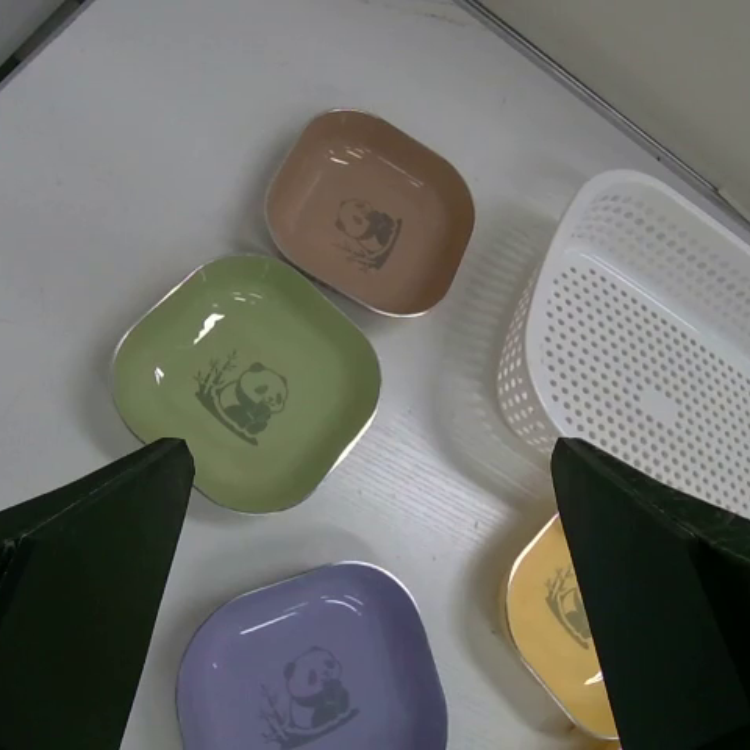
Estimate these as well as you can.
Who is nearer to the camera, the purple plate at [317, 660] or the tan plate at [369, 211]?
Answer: the purple plate
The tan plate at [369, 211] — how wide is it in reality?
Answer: 14 cm
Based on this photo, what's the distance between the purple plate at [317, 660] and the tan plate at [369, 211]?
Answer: 31 cm
